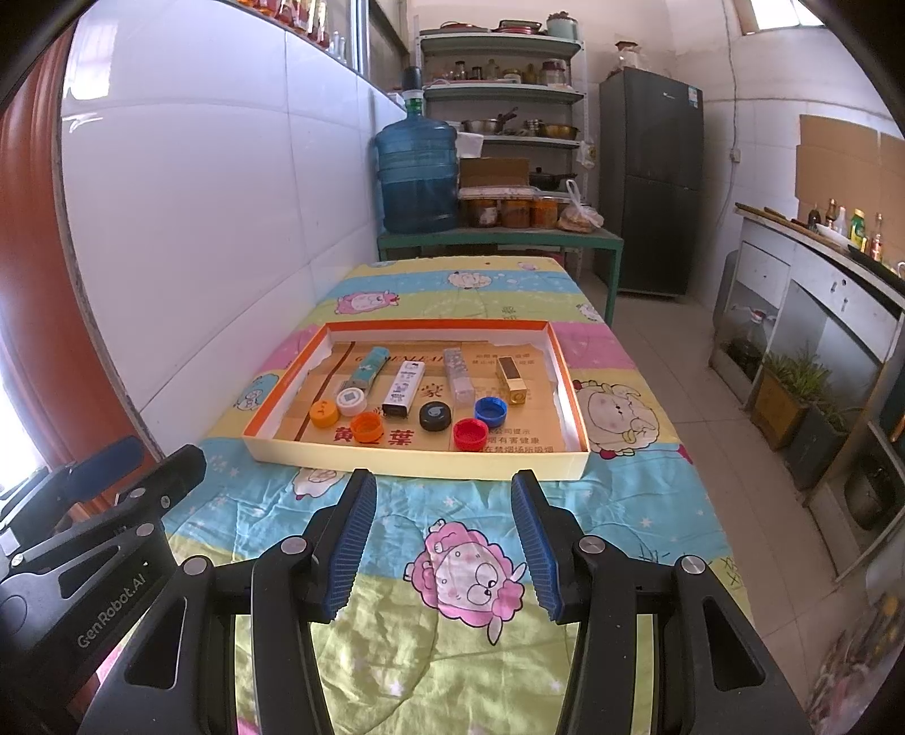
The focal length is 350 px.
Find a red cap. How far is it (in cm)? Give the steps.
Location: (469, 432)
Endpoints: (452, 434), (488, 434)
Size in the image = 488 - 452 = 36 px
Real size: about 3.2 cm
Depth = focal length * real size / size in the image = 350 * 3.2 / 36 = 31.1 cm
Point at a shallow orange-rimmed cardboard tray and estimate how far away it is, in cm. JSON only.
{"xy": [447, 463], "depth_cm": 26.3}
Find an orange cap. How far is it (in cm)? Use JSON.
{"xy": [325, 414], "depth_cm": 32.6}
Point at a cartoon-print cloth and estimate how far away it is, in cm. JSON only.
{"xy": [441, 641], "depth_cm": 16.9}
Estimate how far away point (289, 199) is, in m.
0.50
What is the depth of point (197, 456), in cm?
12.8
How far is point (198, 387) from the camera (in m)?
0.33
